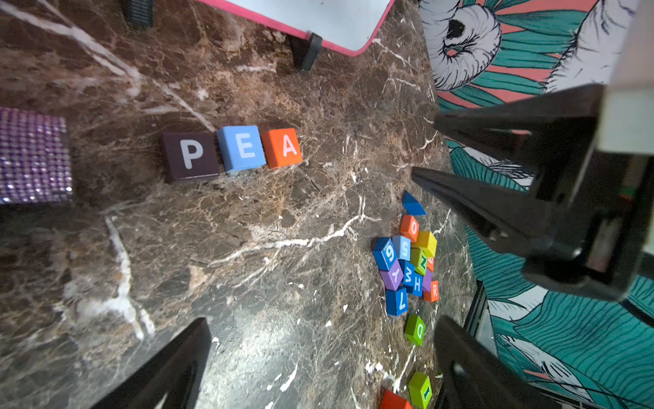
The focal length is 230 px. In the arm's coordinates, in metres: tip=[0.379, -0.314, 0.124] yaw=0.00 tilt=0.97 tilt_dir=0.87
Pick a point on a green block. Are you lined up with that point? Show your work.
Green block: at (414, 330)
Where the gripper would land if lowered straight down: (224, 295)
Error right in the picture: about 0.270 m
Error up in the picture: about -0.073 m
Picture right, in the arm's axes = (cos(yaw), sin(yaw)) = (cos(0.00), sin(0.00)) = (1.000, 0.000)
Picture up, in the arm's axes = (-sin(yaw), cos(yaw)) = (0.000, 1.000)
Move = error right * picture right + error up * picture up = 0.270 * (1.000, 0.000) + (-0.073) * (0.000, 1.000) = (0.270, -0.073) m
Target = tip + move = (0.379, -0.314) + (0.270, -0.073) = (0.649, -0.387) m
Distance to move = sqrt(0.270^2 + (-0.073)^2) = 0.280 m
Lined up (within 0.02 m)? 0.280 >= 0.02, so no
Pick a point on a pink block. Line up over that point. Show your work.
Pink block: at (391, 276)
Where the gripper would land if lowered straight down: (224, 295)
Error right in the picture: about 0.209 m
Error up in the picture: about 0.000 m
Picture right, in the arm's axes = (cos(yaw), sin(yaw)) = (cos(0.00), sin(0.00)) = (1.000, 0.000)
Picture up, in the arm's axes = (-sin(yaw), cos(yaw)) = (0.000, 1.000)
Move = error right * picture right + error up * picture up = 0.209 * (1.000, 0.000) + 0.000 * (0.000, 1.000) = (0.209, 0.000) m
Target = tip + move = (0.379, -0.314) + (0.209, 0.000) = (0.588, -0.314) m
Distance to move = sqrt(0.209^2 + 0.000^2) = 0.209 m
Lined up before the move (within 0.02 m)? 0.209 >= 0.02, so no
